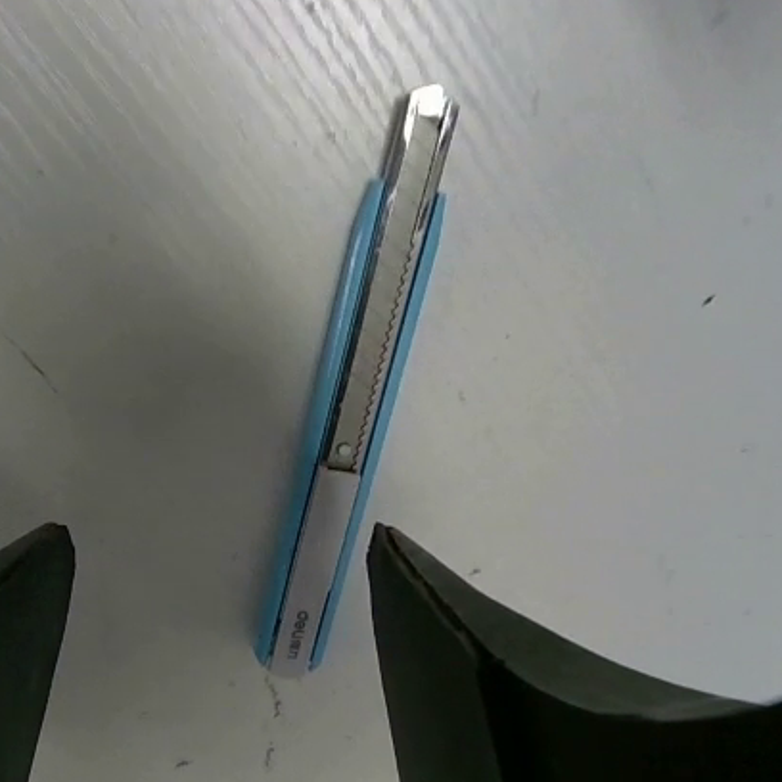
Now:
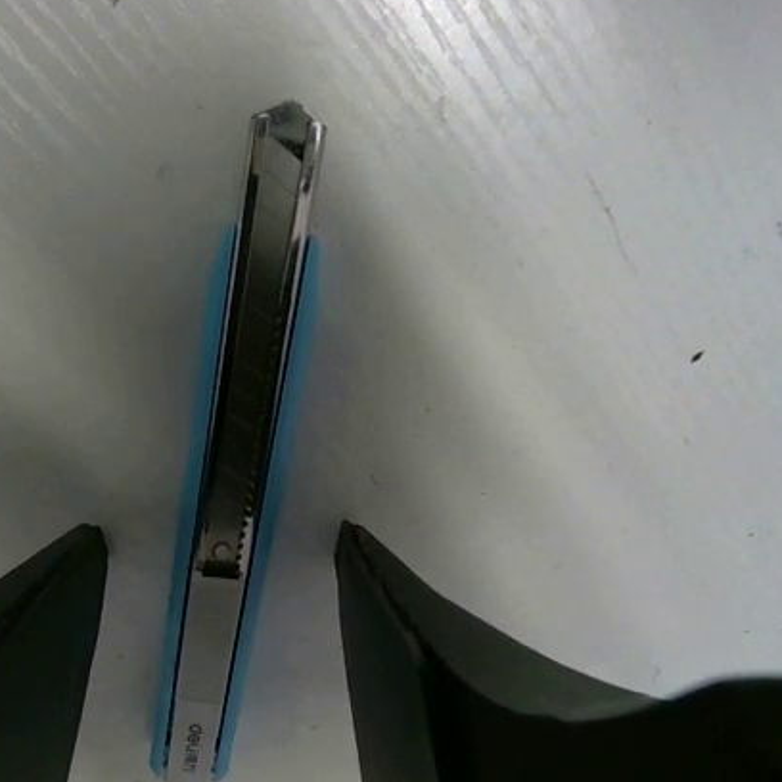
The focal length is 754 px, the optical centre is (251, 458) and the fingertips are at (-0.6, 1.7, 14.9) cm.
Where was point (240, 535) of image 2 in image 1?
[360, 436]
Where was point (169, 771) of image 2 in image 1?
[275, 658]
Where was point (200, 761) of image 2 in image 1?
[302, 648]
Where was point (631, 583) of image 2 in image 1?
[653, 490]
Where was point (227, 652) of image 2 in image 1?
[337, 543]
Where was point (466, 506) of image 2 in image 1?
[530, 421]
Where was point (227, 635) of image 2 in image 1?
[340, 526]
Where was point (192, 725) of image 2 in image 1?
[300, 612]
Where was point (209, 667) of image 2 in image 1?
[321, 557]
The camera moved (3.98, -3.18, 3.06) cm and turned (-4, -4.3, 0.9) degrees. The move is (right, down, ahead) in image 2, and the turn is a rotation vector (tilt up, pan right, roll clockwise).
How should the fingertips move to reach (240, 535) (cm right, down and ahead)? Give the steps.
Same point in image 1: (360, 436)
Lens distortion: small
Without the rotation = (360, 436) rotated by (4, 4.3, -0.9) degrees = (418, 380)
Parallax in x = 418 - 240 = 178 px
Pixels from centre = 418 - 251 = 167 px
Depth = (focal length × move right - pixels from centre × move ahead) / parallax = (754 × 3.98 - 167 × 3.06) / 178 = (3000.92 - 511.02) / 178 = 2489.9 / 178 = 14.0 cm
Right of the camera = (x - centre x) × depth / focal length = (240 - 251) × 14.0 / 754 = -0.2 cm
Down from the camera = (y - centre y) × depth / focal length = (535 - 458) × 14.0 / 754 = 1.4 cm
Offset = (right, down, depth) - fingertips = (-0.2, 1.4, 14.0) - (-0.6, 1.7, 14.9) = (0.4, -0.3, -0.9) cm
Would closing now pinch that exact spot? yes
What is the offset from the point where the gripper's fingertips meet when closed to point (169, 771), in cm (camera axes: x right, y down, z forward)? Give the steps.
Same point in image 1: (275, 658)
Lens distortion: small
Without the rotation = (275, 658) rotated by (4, 4.3, -0.9) degrees = (334, 603)
Parallax in y = 603 - 771 = -168 px
Pixels from centre = 603 - 458 = 145 px
Depth = (focal length × move down - pixels from centre × move ahead) / parallax = (754 × (-3.18) - 145 × 3.06) / (-168) = (-2397.72 - 443.7) / (-168) = -2841.42 / (-168) = 16.9 cm
Right of the camera = (x - centre x) × depth / focal length = (169 - 251) × 16.9 / 754 = -1.8 cm
Down from the camera = (y - centre y) × depth / focal length = (771 - 458) × 16.9 / 754 = 7.0 cm
Offset = (right, down, depth) - fingertips = (-1.8, 7.0, 16.9) - (-0.6, 1.7, 14.9) = (-1.2, 5.3, 2.0) cm
Would closing now pinch that exact spot? no
